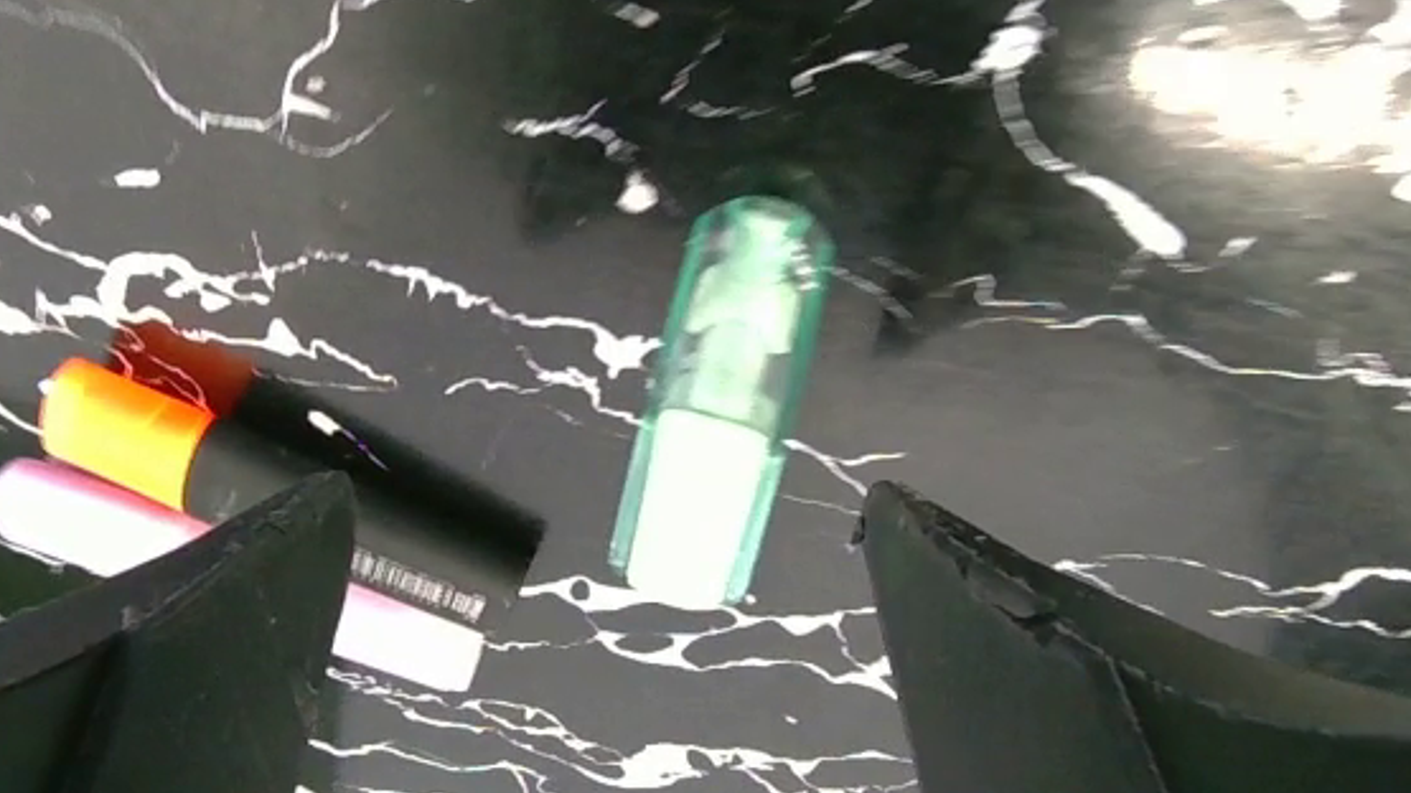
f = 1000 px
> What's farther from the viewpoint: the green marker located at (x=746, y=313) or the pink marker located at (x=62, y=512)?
The pink marker.
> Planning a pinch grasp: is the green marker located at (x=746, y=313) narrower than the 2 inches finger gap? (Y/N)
Y.
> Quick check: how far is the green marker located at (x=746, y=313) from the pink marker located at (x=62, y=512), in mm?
About 169 millimeters.
